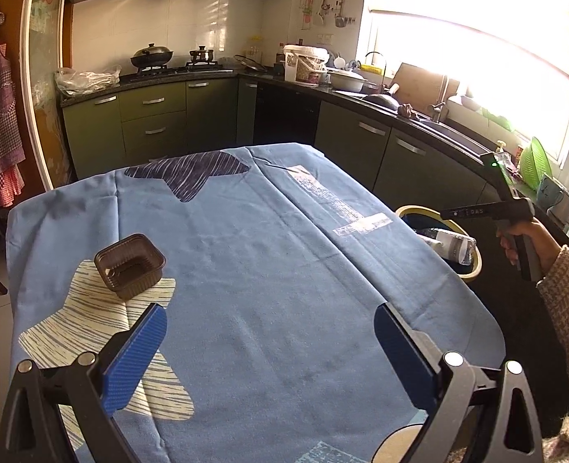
Is the camera closer to the spot at pixel (237,181) than to the spot at pixel (204,129)? Yes
What's the camera depth reading for the spot at pixel (176,40)? Reply in plain English. The depth is 155.4 centimetres.
ok so the spot at pixel (290,352) and the spot at pixel (316,34), which one is further away from the camera in this shot
Reply in plain English. The spot at pixel (316,34) lies farther out.
